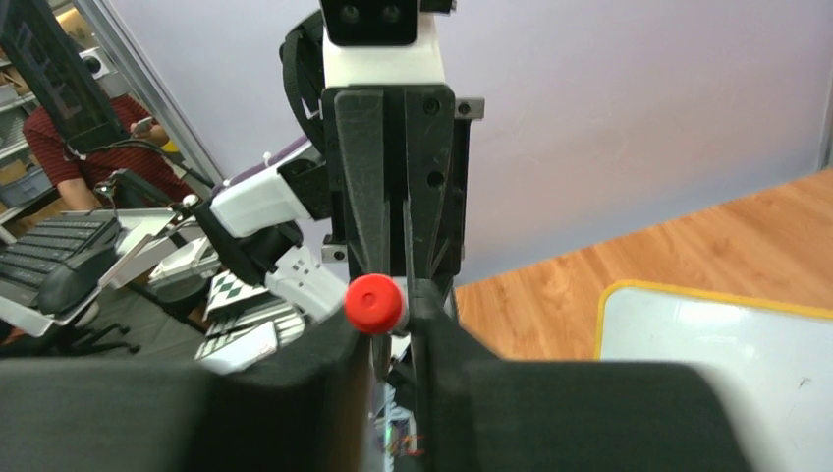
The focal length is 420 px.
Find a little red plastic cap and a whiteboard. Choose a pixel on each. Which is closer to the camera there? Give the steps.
Little red plastic cap: at (374, 302), depth ≈ 9.8 cm
Whiteboard: at (758, 339), depth ≈ 30.0 cm
Depths: 9.8 < 30.0
Answer: little red plastic cap
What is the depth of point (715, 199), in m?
0.793
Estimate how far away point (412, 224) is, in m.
0.179
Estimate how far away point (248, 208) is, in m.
0.436
